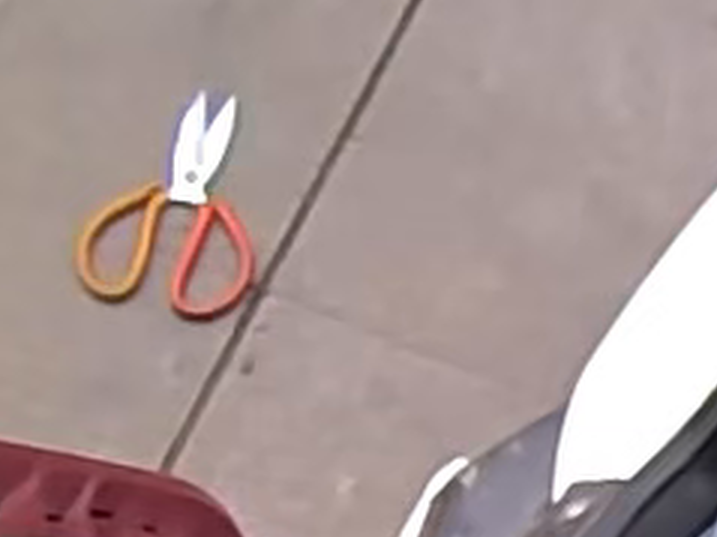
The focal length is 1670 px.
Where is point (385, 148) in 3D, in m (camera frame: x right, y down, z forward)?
(0.020, -0.091, 1.282)

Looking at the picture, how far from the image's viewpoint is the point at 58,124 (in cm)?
126.6

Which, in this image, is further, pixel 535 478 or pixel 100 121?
pixel 100 121

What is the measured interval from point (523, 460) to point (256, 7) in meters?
0.70

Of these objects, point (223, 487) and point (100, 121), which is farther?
point (100, 121)

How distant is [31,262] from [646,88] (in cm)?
49.6

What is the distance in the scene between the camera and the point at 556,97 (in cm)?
131.9

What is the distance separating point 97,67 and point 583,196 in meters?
0.38

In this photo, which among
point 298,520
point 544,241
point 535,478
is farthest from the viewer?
point 544,241

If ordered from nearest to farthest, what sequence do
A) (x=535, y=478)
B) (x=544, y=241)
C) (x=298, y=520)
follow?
(x=535, y=478), (x=298, y=520), (x=544, y=241)

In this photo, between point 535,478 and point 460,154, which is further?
point 460,154

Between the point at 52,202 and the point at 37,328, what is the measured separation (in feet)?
0.37

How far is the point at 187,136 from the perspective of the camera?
49.83 inches

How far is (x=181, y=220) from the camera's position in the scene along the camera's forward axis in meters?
1.23

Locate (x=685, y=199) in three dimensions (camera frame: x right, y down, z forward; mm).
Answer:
(246, -52, 1275)

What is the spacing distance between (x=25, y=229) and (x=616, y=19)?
495mm

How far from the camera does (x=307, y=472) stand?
3.712 ft

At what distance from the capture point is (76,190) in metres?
1.25

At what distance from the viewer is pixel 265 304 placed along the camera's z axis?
118.9 cm

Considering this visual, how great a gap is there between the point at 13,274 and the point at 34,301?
0.104ft

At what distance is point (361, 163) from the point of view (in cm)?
127.1

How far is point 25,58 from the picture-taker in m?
1.28

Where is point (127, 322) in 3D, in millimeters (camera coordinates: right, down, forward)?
(-164, 38, 1181)
